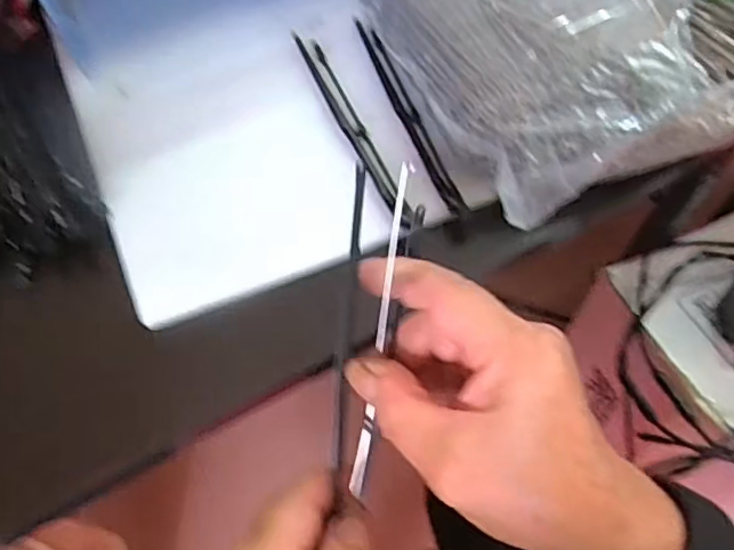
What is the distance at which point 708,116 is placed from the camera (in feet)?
1.174

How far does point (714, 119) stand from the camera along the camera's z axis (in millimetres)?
360

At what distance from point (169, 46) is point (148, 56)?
17 mm

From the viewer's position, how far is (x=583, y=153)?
0.325 m

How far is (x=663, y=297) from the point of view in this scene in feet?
2.359

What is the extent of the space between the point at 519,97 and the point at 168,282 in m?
0.212

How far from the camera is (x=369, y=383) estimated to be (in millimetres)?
250

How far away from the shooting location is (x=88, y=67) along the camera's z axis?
40.0cm

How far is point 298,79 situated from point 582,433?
1.007 ft

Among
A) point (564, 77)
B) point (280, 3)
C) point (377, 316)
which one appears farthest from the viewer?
point (280, 3)

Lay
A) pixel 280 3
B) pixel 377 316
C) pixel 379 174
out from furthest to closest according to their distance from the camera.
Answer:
pixel 280 3
pixel 379 174
pixel 377 316

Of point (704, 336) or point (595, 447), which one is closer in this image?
point (595, 447)

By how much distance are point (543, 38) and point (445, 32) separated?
57 millimetres

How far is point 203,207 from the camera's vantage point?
384mm

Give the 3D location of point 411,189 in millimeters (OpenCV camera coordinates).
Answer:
(26, -50, 381)

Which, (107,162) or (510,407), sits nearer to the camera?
(510,407)

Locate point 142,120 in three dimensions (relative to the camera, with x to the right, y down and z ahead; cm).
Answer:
(-14.4, -9.9, 40.3)

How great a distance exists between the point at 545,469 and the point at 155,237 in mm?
246

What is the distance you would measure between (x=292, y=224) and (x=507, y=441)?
21.0cm

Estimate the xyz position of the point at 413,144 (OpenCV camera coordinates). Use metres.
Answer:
(0.028, -0.080, 0.394)

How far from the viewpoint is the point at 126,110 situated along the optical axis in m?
0.402

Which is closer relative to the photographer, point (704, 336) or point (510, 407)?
point (510, 407)

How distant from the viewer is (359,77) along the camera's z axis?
42.5 centimetres
